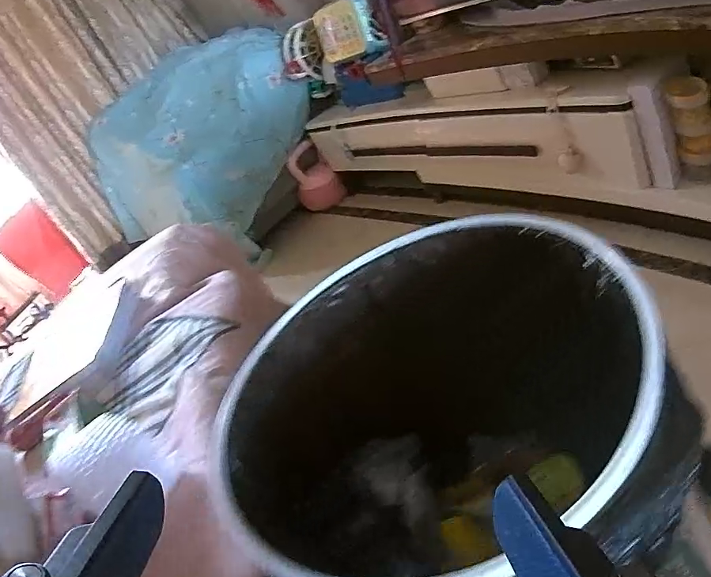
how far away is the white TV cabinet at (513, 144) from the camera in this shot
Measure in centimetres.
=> ~97 cm
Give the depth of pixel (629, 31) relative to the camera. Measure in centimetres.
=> ~63 cm
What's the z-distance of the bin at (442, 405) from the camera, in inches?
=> ~11 in
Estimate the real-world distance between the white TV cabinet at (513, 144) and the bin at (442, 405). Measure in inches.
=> ~33 in
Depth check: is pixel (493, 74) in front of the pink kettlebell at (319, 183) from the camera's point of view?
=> yep
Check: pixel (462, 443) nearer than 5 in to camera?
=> nope
